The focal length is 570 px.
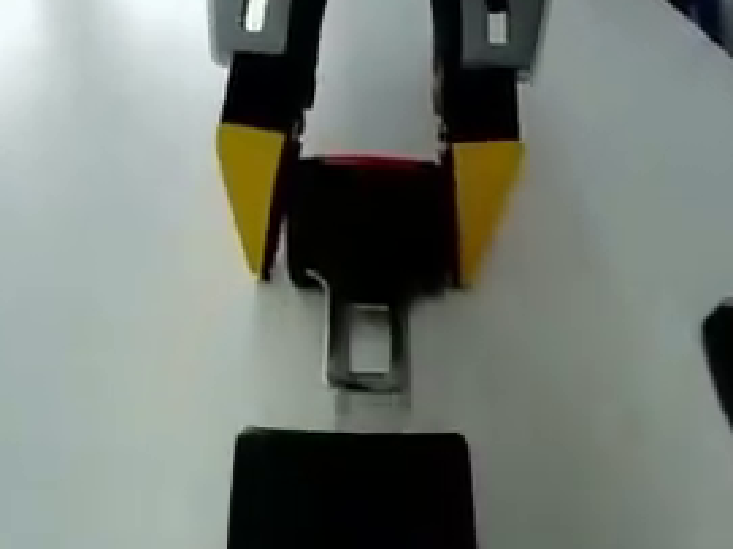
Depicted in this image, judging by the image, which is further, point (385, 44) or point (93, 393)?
point (385, 44)

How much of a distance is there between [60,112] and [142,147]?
7.0cm

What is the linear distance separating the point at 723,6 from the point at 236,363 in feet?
5.023

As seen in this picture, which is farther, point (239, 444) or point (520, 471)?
point (520, 471)

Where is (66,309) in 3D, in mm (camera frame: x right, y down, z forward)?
(-101, 9, 173)

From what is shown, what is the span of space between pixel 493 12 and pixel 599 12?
0.304 metres

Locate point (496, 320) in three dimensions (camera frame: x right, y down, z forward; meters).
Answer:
(0.041, 0.014, 0.178)

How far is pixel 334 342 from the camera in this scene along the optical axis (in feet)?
0.544

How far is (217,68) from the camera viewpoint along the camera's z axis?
0.928 ft

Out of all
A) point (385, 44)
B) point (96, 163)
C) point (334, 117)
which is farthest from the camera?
point (385, 44)

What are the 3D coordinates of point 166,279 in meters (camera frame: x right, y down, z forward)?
(-0.066, 0.001, 0.183)

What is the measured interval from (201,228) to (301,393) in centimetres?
7.8

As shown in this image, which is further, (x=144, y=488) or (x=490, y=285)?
(x=490, y=285)

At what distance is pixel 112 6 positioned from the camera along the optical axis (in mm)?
361

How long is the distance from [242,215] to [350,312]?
44 mm

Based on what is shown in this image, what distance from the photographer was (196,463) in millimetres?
141

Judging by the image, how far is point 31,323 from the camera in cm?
16.9

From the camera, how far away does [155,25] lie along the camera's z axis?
0.329 metres

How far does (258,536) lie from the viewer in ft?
0.318

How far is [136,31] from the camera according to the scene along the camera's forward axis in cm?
32.5

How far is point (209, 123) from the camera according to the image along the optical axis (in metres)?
0.247

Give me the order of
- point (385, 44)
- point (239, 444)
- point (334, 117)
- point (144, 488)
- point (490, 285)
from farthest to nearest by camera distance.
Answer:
point (385, 44) > point (334, 117) > point (490, 285) > point (144, 488) > point (239, 444)

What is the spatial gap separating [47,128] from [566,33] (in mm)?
320
